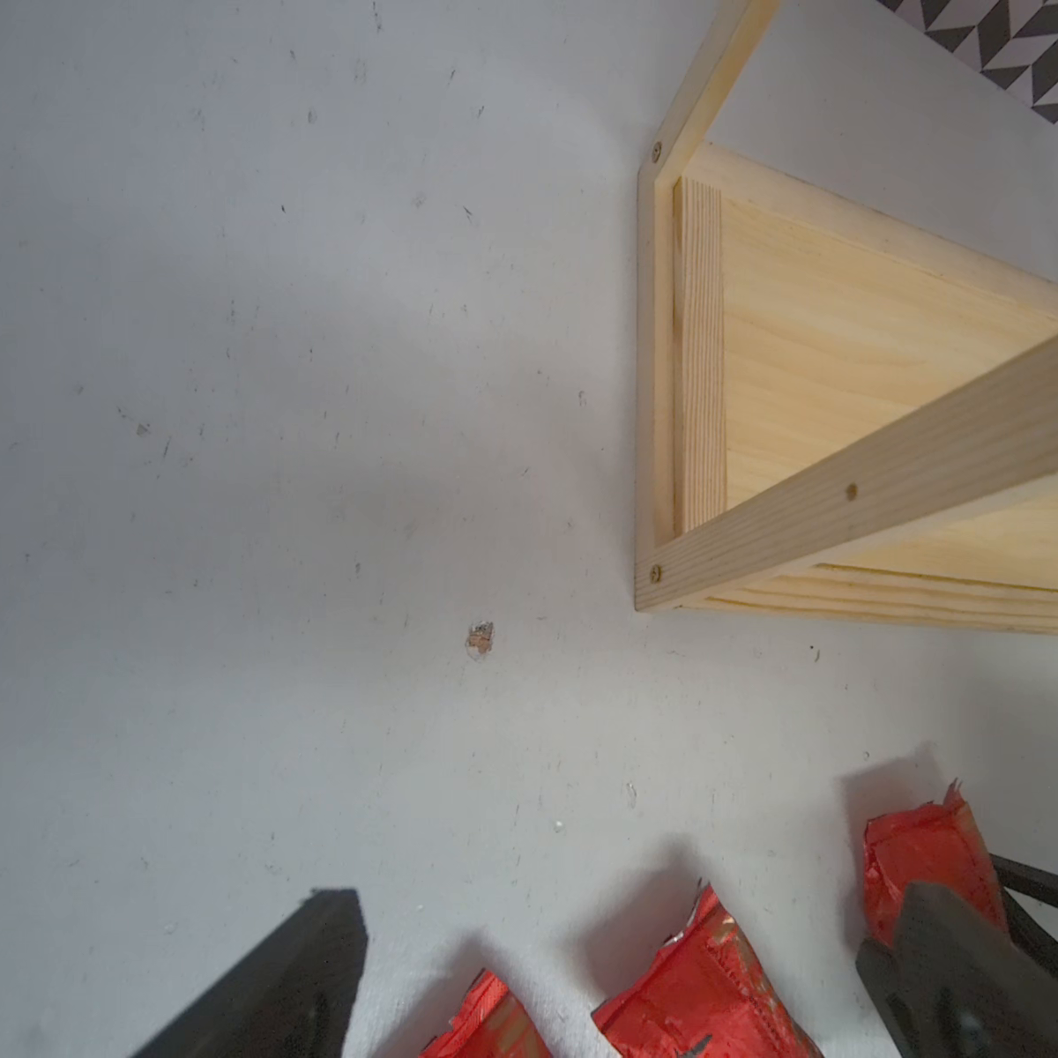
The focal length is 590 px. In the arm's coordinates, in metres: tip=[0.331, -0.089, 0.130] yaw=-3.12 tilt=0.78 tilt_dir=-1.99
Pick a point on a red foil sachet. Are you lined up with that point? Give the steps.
Red foil sachet: pixel (925, 843)
Where the gripper would land if it went straight down: (470, 801)
Gap right in the picture: about 0.183 m
Gap up in the picture: about -0.022 m
Picture right, in the arm's axes = (cos(yaw), sin(yaw)) = (cos(-3.12), sin(-3.12)) = (-1.000, -0.022)
Picture up, in the arm's axes = (-sin(yaw), cos(yaw)) = (0.022, -1.000)
Move = gap right * picture right + gap up * picture up = 0.183 * (-1.000, -0.022) + (-0.022) * (0.022, -1.000) = (-0.183, 0.018) m
New position = tip + move = (0.331, -0.089) + (-0.183, 0.018) = (0.148, -0.071) m
Length of the move = sqrt((-0.183)^2 + 0.018^2) = 0.184 m
Lined up (within 0.02 m)? 0.184 >= 0.02, so no
